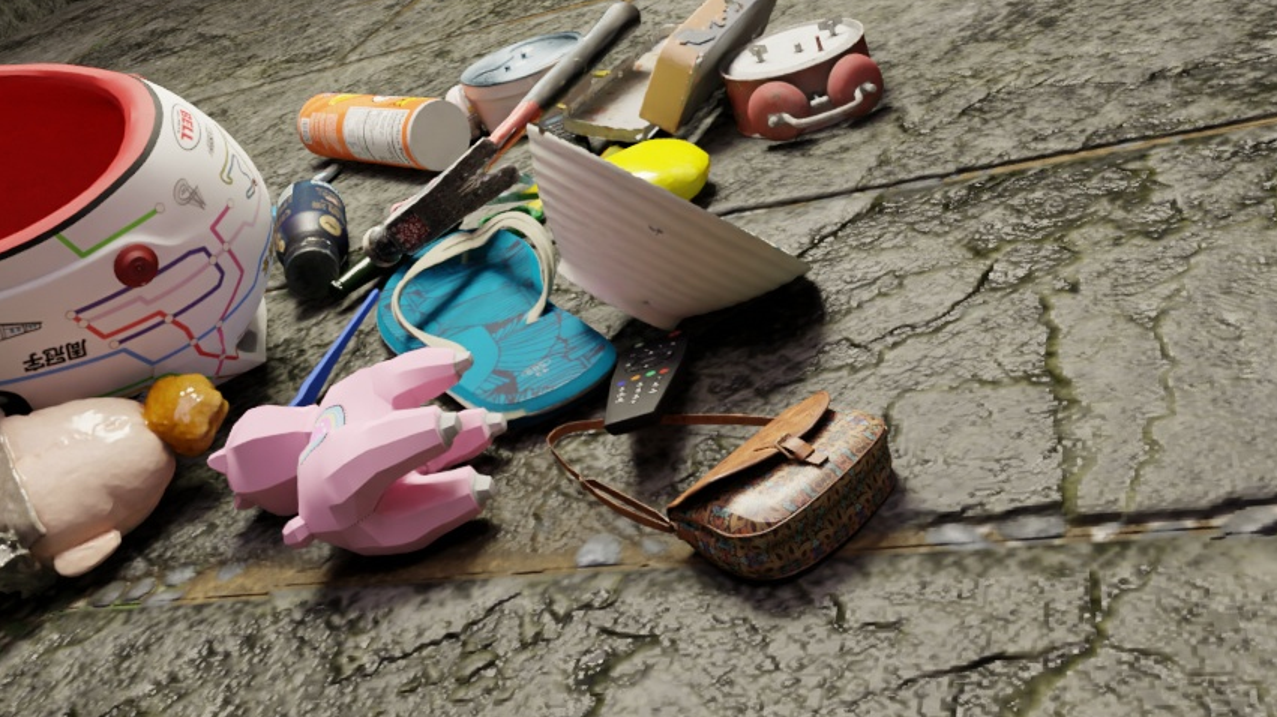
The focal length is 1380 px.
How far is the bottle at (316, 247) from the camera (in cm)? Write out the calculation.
Edges: (310, 179), (313, 302)
Physical size parallel to the image plane ~ 9.4 cm
Size in pixels = sqrt((313 - 310)**2 + (302 - 179)**2) = 123 px
Distance from the camera = focal length * physical size / size in pixels = 1380 * 9.4 / 123 = 105.5 cm
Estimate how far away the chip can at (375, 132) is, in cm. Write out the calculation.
Edges: (298, 118), (470, 139)
Physical size parallel to the image plane ~ 15.9 cm
Size in pixels = sqrt((470 - 298)**2 + (139 - 118)**2) = 173 px
Distance from the camera = focal length * physical size / size in pixels = 1380 * 15.9 / 173 = 126.8 cm
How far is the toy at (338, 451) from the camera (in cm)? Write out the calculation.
Edges: (244, 507), (501, 415)
Physical size parallel to the image plane ~ 13.9 cm
Size in pixels = sqrt((501 - 244)**2 + (507 - 415)**2) = 273 px
Distance from the camera = focal length * physical size / size in pixels = 1380 * 13.9 / 273 = 70.3 cm
